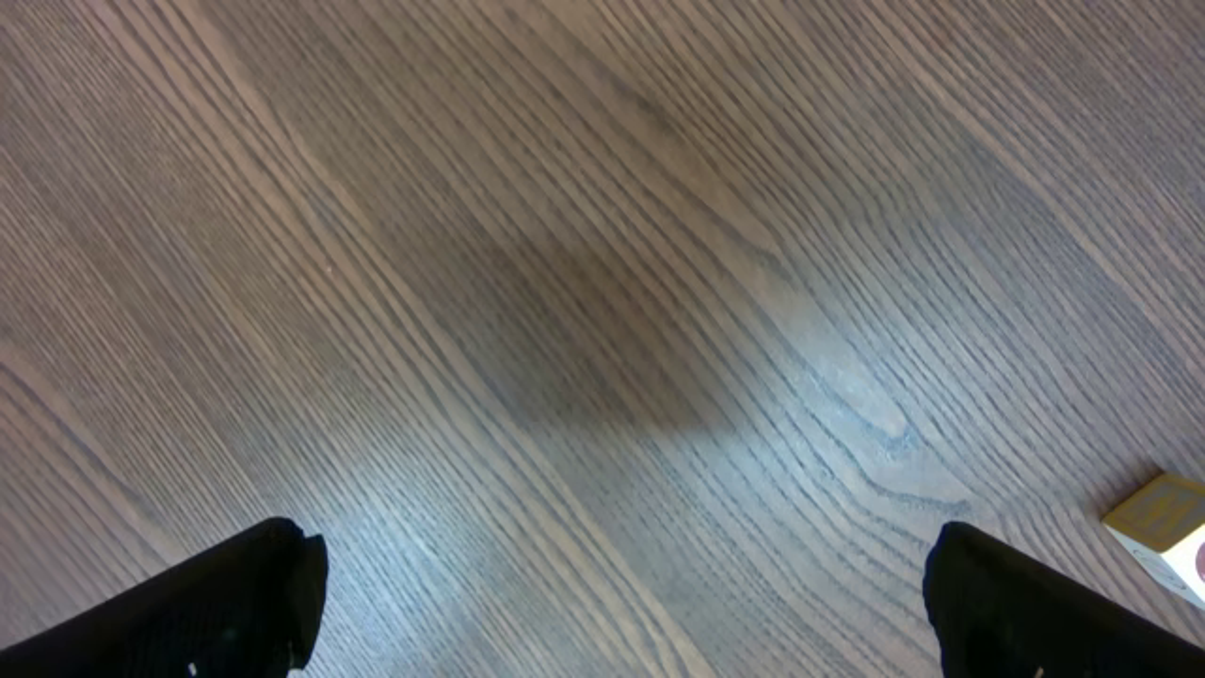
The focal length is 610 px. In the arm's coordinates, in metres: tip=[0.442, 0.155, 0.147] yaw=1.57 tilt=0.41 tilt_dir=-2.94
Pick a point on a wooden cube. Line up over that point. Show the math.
Wooden cube: pixel (1156, 524)
Where the gripper would land: (636, 402)
Error right in the image ≈ 0.181 m
Error up in the image ≈ -0.035 m
Image right, in the arm's axes = (cos(yaw), sin(yaw)) = (cos(1.57), sin(1.57)) = (0.001, 1.000)
Image up, in the arm's axes = (-sin(yaw), cos(yaw)) = (-1.000, 0.001)
Move = error right × image right + error up × image up = 0.181 × (0.001, 1.000) + (-0.035) × (-1.000, 0.001) = (0.035, 0.181) m
Target = tip + move = (0.442, 0.155) + (0.035, 0.181) = (0.477, 0.336) m
Distance to move = √(0.035² + 0.181²) = 0.184 m
Lined up before moving (within 0.02 m)? 0.184 ≥ 0.02, so no
